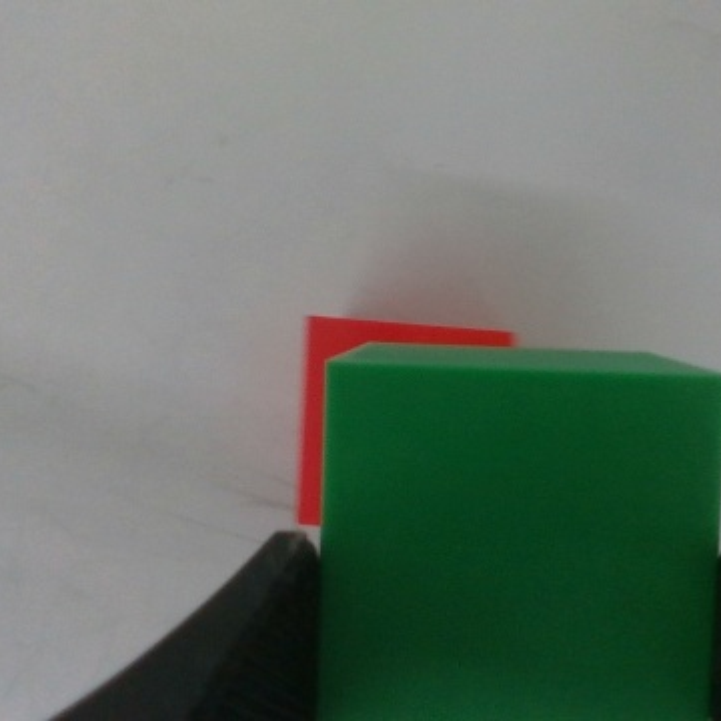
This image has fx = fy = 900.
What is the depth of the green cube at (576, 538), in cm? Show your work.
Real size: about 5.0 cm
Endpoints: (324, 530), (718, 544)
Size in the image = sqrt((718 - 324)^2 + (544 - 530)^2) = 394 px
Distance from the camera = focal length * real size / size in the image = 900 * 5.0 / 394 = 11.4 cm
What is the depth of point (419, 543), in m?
0.115
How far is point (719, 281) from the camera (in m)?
0.265
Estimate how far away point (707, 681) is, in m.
0.115
